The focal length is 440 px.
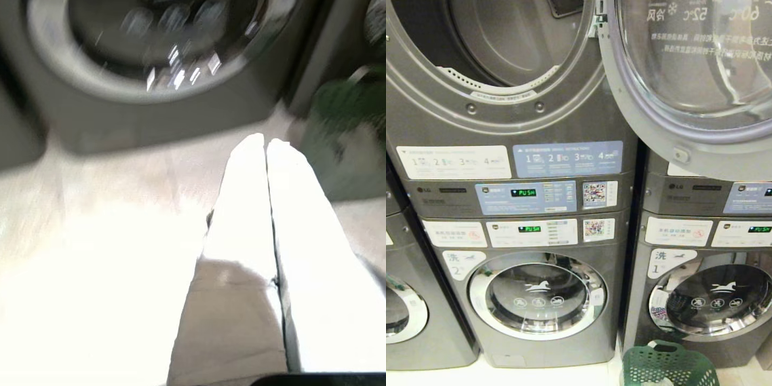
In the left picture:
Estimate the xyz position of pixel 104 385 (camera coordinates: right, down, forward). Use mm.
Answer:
(-232, 513, 1218)

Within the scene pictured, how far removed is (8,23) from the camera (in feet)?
2.743

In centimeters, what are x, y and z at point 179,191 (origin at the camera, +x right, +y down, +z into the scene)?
(-3.8, -0.5, 138.9)

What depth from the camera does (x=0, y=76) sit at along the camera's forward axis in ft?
3.412

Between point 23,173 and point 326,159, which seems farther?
point 23,173

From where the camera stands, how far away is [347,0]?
971mm

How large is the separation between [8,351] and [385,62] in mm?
1297

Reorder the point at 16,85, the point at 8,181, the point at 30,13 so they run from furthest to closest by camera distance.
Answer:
the point at 8,181
the point at 16,85
the point at 30,13

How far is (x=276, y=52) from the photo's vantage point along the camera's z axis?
3.627 feet

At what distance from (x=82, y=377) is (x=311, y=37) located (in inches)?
42.82

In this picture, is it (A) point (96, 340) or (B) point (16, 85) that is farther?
(A) point (96, 340)

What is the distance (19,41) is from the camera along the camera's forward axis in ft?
2.910

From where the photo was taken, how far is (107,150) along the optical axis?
1378 mm

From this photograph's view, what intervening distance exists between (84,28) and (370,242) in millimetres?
1021

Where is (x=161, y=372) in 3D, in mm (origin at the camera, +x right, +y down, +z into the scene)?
(-81, 486, 1226)

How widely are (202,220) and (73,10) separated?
0.721 metres

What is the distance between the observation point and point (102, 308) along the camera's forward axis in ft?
4.179

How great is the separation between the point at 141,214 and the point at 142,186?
91 mm

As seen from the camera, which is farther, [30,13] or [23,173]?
[23,173]

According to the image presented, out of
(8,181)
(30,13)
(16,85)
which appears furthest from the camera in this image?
(8,181)

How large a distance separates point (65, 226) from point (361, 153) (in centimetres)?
91.7

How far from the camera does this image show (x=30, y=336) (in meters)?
1.248

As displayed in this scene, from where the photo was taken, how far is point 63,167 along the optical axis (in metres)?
1.405
